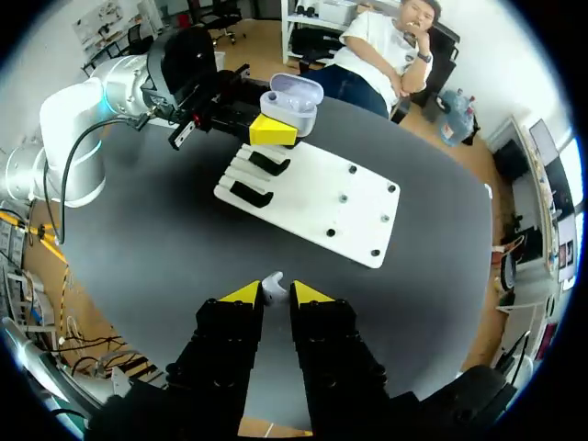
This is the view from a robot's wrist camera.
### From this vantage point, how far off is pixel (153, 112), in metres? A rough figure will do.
Roughly 0.16 m.

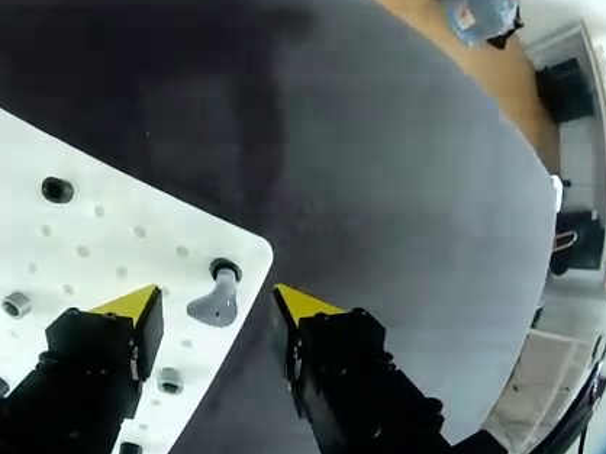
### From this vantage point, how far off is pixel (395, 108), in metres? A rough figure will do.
Roughly 0.18 m.

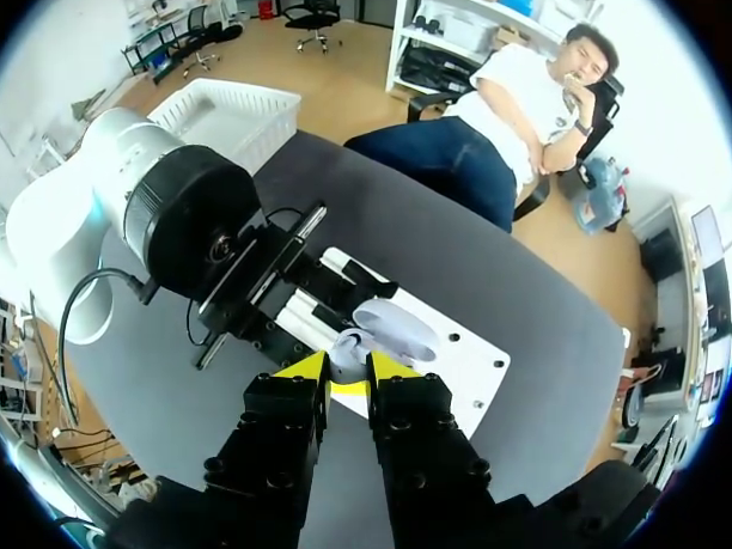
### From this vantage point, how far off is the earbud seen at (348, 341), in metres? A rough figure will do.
Roughly 0.12 m.

